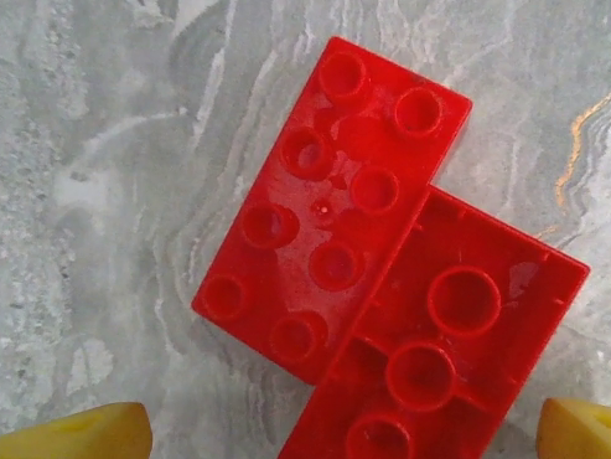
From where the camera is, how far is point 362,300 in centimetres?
9.2

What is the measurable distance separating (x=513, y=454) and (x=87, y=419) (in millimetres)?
86

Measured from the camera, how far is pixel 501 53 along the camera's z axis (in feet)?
0.351

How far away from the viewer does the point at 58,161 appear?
13.6cm

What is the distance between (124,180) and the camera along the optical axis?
13.1cm

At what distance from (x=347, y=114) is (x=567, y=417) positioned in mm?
68

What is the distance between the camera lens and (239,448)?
0.389 ft

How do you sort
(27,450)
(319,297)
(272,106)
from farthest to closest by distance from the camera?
1. (272,106)
2. (319,297)
3. (27,450)

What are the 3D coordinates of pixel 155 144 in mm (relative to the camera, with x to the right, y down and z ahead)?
(-39, -22, 129)

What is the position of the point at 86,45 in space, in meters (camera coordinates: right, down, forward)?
(-0.059, -0.050, 0.136)

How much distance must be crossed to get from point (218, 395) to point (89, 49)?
0.321 ft

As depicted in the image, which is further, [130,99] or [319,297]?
[130,99]

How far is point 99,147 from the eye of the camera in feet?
0.437

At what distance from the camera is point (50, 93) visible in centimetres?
13.8

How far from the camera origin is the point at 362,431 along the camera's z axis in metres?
0.091

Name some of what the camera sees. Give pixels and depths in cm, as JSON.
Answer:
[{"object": "table", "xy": [56, 134], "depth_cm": 13.7}]

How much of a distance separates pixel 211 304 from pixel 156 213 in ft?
0.127

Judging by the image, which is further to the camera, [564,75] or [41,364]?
[41,364]
